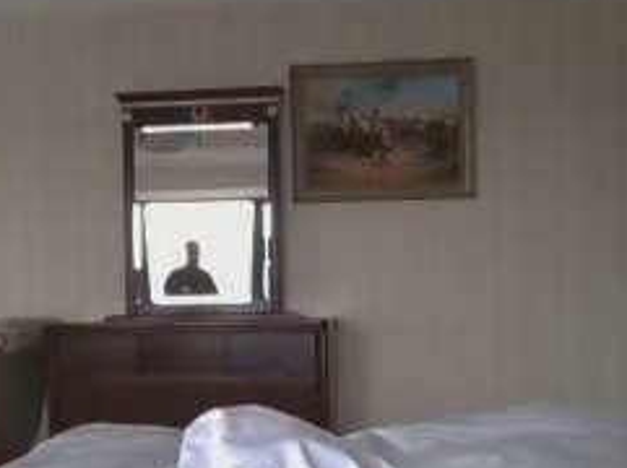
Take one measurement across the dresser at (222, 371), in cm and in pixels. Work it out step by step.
Actual size ~ 115.0 cm
Edges: (48, 375), (329, 369)
Apparent size = sqrt((329 - 48)**2 + (375 - 369)**2) = 281 px
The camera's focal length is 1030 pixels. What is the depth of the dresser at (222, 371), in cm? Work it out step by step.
Distance from the camera = focal length * actual size / apparent size = 1030 * 115.0 / 281 = 421.5 cm
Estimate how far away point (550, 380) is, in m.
4.456
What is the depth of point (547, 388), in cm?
444.1
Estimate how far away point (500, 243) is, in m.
4.469
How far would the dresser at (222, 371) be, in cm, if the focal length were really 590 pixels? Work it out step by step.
Distance from the camera = focal length * actual size / apparent size = 590 * 115.0 / 281 = 241.5 cm
